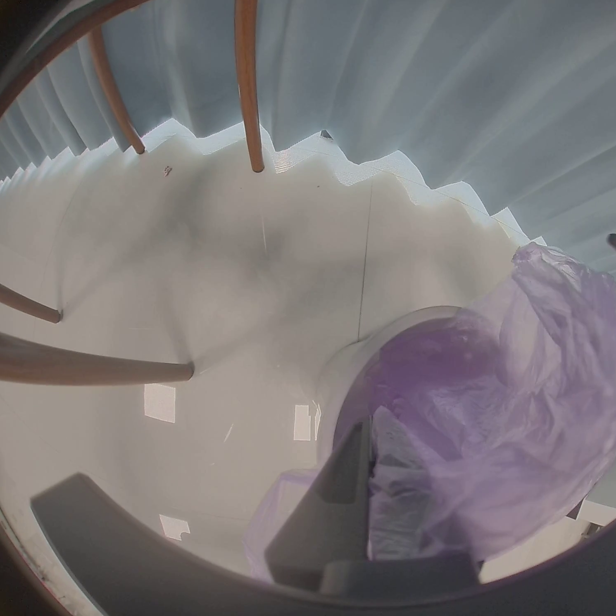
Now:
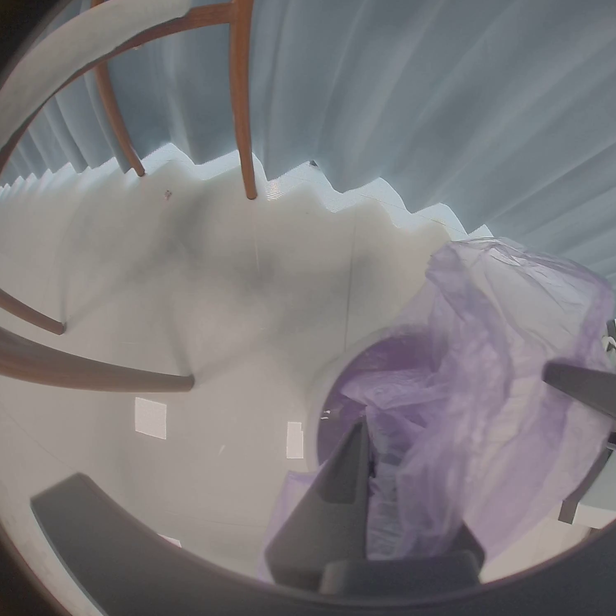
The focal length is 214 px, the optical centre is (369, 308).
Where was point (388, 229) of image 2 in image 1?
[406, 206]
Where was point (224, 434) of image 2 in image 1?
[228, 425]
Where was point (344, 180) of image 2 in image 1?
[359, 152]
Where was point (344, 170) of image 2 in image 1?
[359, 141]
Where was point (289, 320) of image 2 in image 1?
[299, 302]
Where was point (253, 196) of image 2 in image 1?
[260, 169]
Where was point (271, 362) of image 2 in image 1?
[278, 348]
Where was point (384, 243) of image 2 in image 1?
[401, 221]
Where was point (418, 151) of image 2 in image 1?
[440, 121]
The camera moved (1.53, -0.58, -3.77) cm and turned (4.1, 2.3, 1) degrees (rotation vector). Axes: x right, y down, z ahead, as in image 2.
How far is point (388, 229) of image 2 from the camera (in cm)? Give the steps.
In image 1: (406, 206)
Lens distortion: too large to triangulate
Estimated depth ≈ 55.2 cm
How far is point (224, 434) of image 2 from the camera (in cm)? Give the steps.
In image 1: (228, 425)
Lens distortion: too large to triangulate
Estimated depth ≈ 30.5 cm
